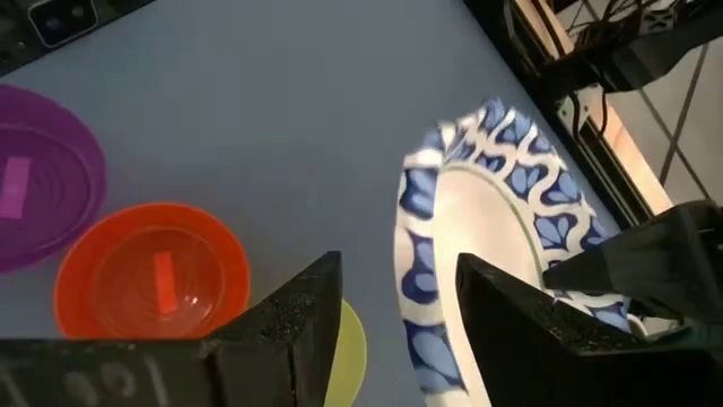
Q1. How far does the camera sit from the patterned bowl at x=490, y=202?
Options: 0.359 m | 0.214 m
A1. 0.214 m

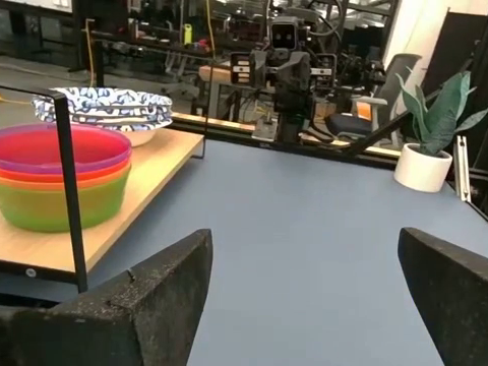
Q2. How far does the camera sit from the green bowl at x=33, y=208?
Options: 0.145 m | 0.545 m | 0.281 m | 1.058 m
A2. 0.281 m

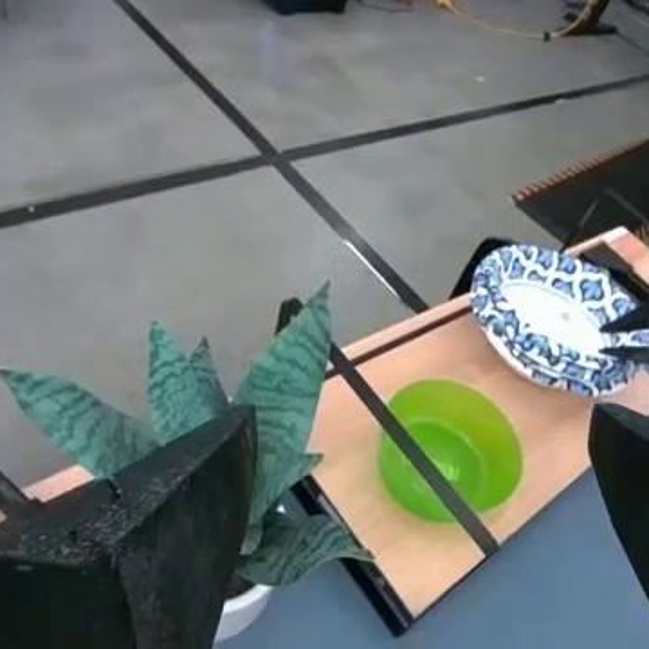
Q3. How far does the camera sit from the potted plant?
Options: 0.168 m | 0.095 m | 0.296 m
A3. 0.296 m

